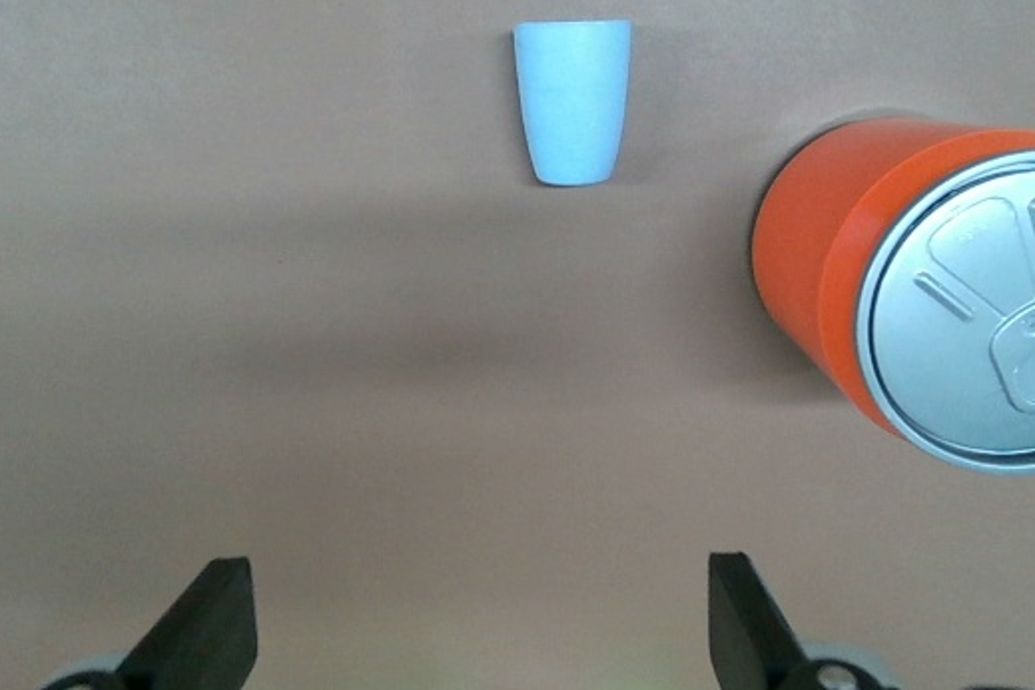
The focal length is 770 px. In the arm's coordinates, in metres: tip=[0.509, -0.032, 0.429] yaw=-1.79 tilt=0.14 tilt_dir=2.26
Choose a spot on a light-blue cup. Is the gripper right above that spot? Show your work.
Light-blue cup: at (571, 62)
Going straight down, the gripper lands at: (562, 234)
Error right in the image ≈ 0.009 m
Error up in the image ≈ 0.122 m
Image right, in the arm's axes = (cos(yaw), sin(yaw)) = (cos(-1.79), sin(-1.79)) = (-0.217, -0.976)
Image up, in the arm's axes = (-sin(yaw), cos(yaw)) = (0.976, -0.217)
Move = error right × image right + error up × image up = 0.009 × (-0.217, -0.976) + 0.122 × (0.976, -0.217) = (0.117, -0.035) m
New position = tip + move = (0.509, -0.032) + (0.117, -0.035) = (0.626, -0.067) m
Length of the move = √(0.117² + (-0.035)²) = 0.122 m
Lined up (within 0.02 m)? 0.122 ≥ 0.02, so no
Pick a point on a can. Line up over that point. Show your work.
Can: at (970, 272)
Going straight down, the gripper lands at: (562, 234)
Error right in the image ≈ 0.205 m
Error up in the image ≈ 0.015 m, ignoring height (the point only appears below the landing spot because of the viewpoint)
Image right, in the arm's axes = (cos(yaw), sin(yaw)) = (cos(-1.79), sin(-1.79)) = (-0.217, -0.976)
Image up, in the arm's axes = (-sin(yaw), cos(yaw)) = (0.976, -0.217)
Move = error right × image right + error up × image up = 0.205 × (-0.217, -0.976) + 0.015 × (0.976, -0.217) = (-0.030, -0.203) m
New position = tip + move = (0.509, -0.032) + (-0.030, -0.203) = (0.479, -0.235) m
Length of the move = √((-0.030)² + (-0.203)²) = 0.205 m
Lined up before moving (within 0.02 m)? 0.205 ≥ 0.02, so no
